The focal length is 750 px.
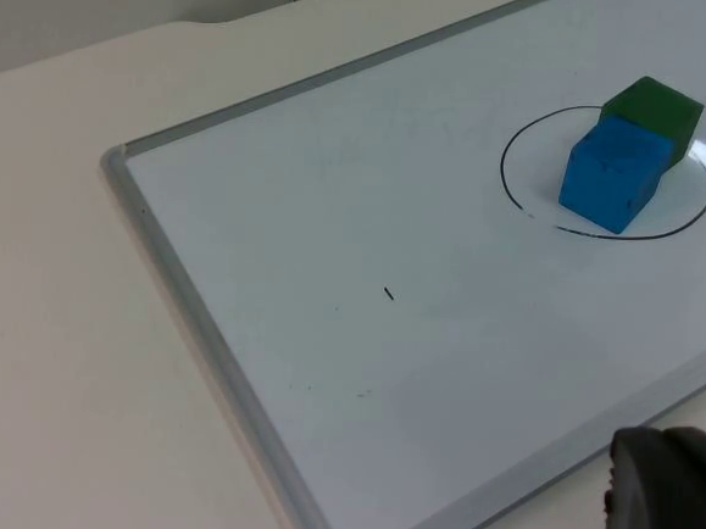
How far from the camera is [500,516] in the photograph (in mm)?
384

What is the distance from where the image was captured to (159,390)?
443mm

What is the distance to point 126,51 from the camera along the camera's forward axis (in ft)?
2.234

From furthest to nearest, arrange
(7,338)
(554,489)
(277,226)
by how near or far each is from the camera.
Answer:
(277,226) > (7,338) > (554,489)

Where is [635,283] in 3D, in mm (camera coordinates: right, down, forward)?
(181, 12, 478)

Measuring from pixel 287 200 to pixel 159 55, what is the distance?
229mm

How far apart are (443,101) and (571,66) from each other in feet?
0.386

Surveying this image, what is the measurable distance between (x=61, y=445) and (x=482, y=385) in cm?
24.0

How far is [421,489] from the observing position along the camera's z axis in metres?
0.394

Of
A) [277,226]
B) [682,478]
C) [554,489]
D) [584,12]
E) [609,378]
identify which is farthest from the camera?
[584,12]

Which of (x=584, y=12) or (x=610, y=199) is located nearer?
(x=610, y=199)

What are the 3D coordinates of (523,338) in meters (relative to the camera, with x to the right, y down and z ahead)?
(0.104, 0.045, 0.453)

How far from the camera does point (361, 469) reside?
40.3 centimetres

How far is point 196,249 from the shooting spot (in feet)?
1.694

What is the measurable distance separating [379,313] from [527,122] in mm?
220

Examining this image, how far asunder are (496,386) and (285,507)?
0.137 metres

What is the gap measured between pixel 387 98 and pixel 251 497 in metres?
0.351

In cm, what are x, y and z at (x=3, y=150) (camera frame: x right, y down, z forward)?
(-27.3, -8.9, 59.6)

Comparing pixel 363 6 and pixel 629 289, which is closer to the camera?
pixel 629 289

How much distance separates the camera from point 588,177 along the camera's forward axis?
49.1 cm

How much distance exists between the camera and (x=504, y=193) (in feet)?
1.760

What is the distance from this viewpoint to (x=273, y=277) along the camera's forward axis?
0.496 m
